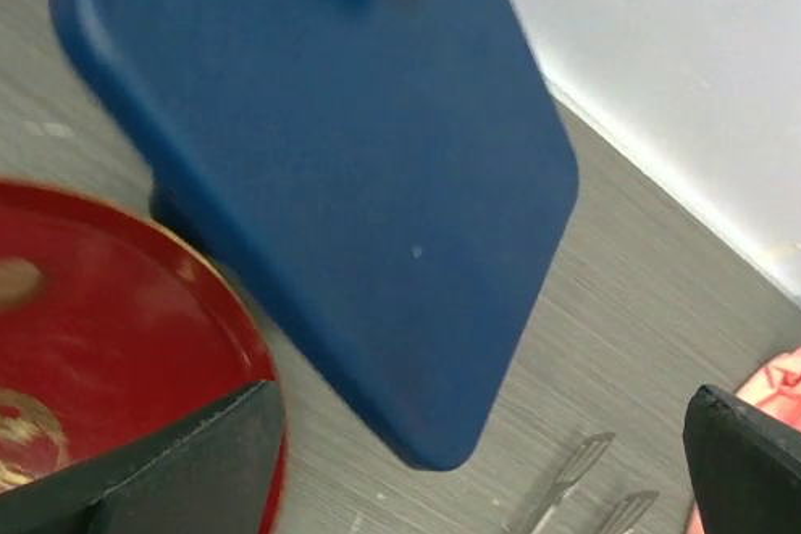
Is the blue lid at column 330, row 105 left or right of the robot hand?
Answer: left
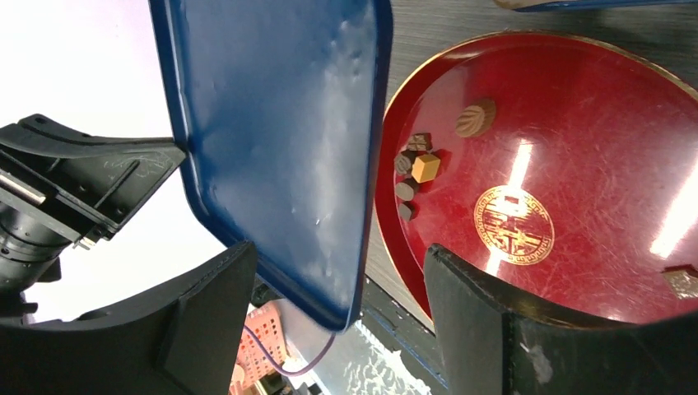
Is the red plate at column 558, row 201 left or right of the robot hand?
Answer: right
